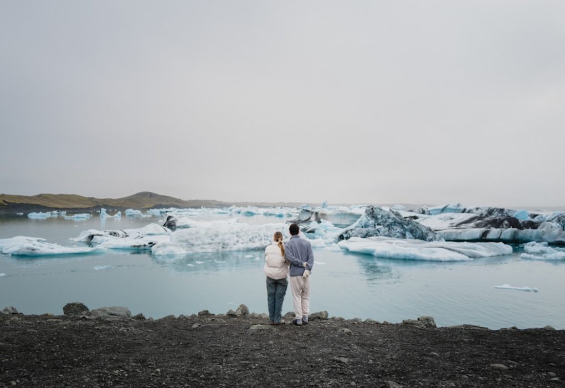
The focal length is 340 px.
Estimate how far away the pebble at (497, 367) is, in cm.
349.2
